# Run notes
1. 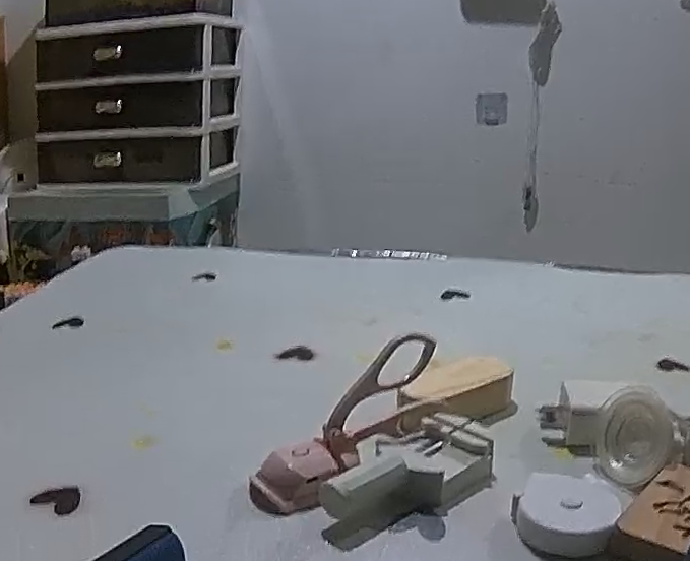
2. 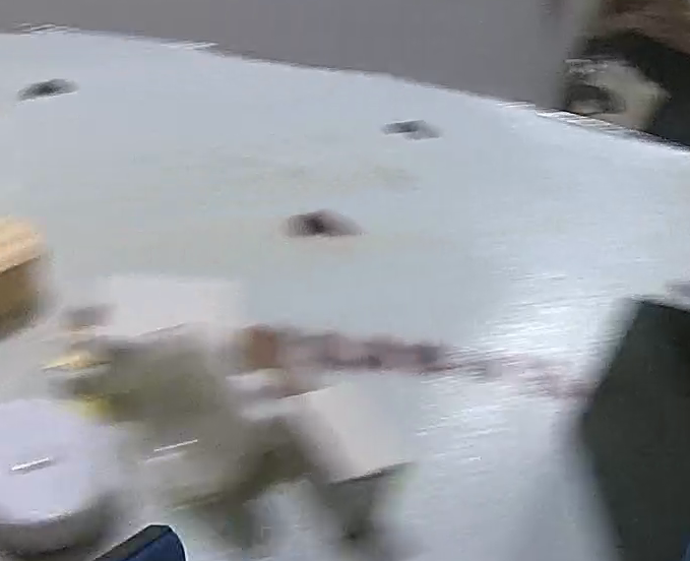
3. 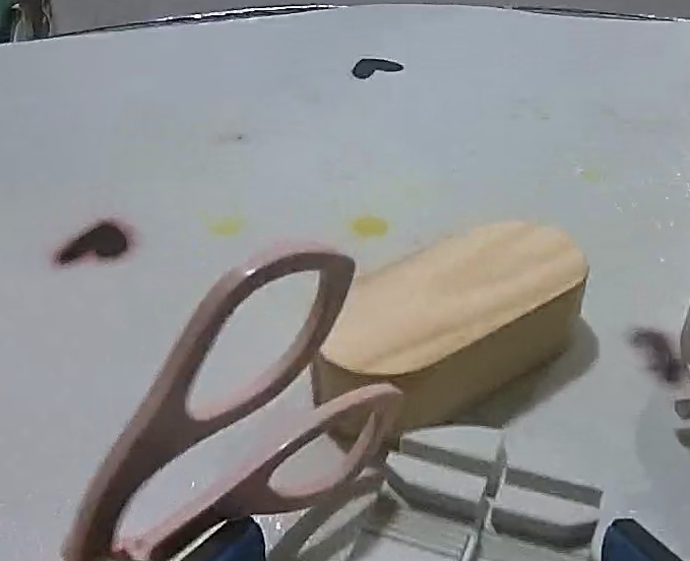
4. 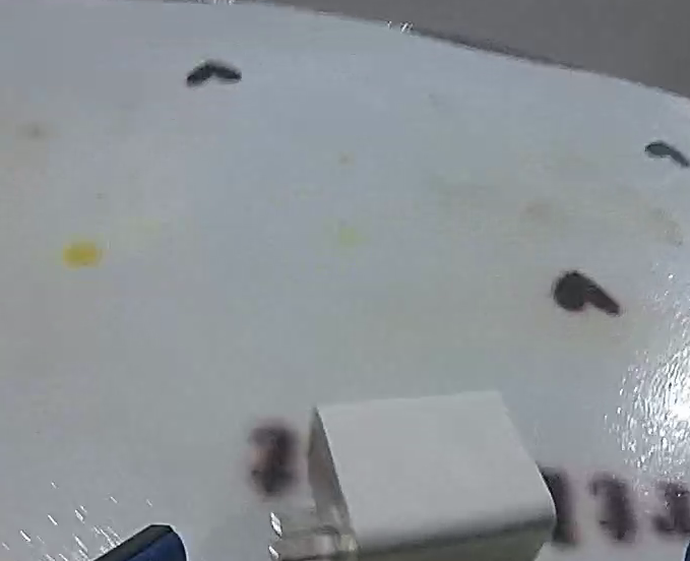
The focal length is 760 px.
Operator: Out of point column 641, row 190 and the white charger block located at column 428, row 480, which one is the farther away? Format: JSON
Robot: {"value": "point column 641, row 190"}
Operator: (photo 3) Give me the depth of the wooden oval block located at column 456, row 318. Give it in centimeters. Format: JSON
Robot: {"value_cm": 19.0}
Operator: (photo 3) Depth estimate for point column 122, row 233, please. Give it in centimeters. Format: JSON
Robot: {"value_cm": 27.7}
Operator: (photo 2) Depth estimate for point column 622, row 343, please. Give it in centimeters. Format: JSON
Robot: {"value_cm": 27.3}
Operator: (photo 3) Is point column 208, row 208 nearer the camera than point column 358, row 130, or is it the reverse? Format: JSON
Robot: {"value": "point column 208, row 208"}
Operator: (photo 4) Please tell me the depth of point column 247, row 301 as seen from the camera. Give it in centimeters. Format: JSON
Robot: {"value_cm": 25.6}
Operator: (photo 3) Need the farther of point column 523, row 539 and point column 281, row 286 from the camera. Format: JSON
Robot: {"value": "point column 281, row 286"}
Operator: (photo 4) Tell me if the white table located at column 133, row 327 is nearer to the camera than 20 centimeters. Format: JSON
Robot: {"value": false}
